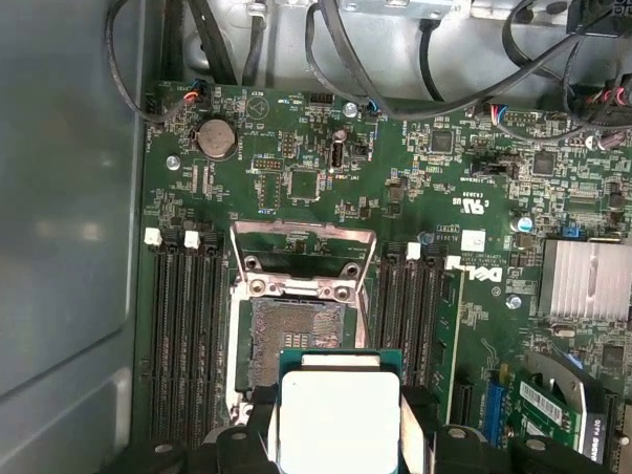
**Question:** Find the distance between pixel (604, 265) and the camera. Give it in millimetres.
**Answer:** 223

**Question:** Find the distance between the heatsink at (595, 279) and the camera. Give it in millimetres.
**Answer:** 224

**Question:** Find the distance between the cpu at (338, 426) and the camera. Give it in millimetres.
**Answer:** 142

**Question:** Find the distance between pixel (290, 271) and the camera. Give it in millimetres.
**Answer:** 232

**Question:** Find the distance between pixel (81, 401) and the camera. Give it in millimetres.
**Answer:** 186

